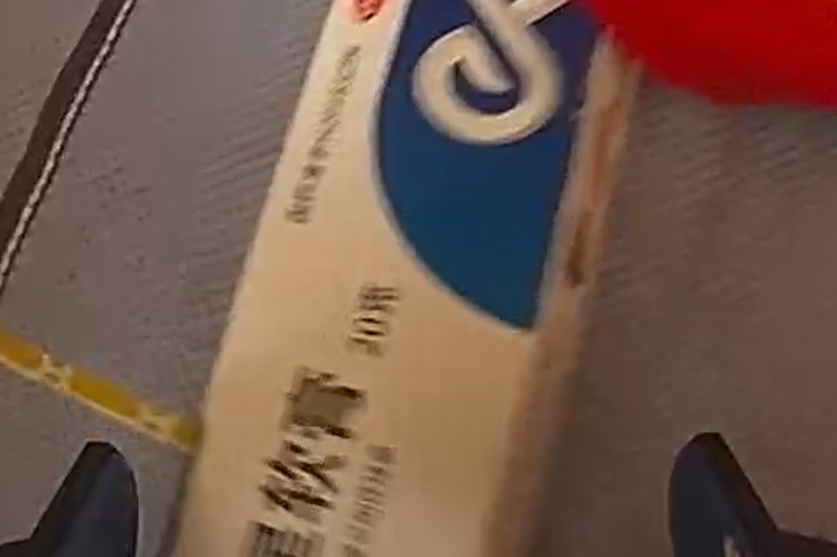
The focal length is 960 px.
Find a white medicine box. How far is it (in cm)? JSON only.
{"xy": [408, 381], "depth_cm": 13.2}
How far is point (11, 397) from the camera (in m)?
0.146
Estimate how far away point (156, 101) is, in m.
0.161
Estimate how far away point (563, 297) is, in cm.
13.5
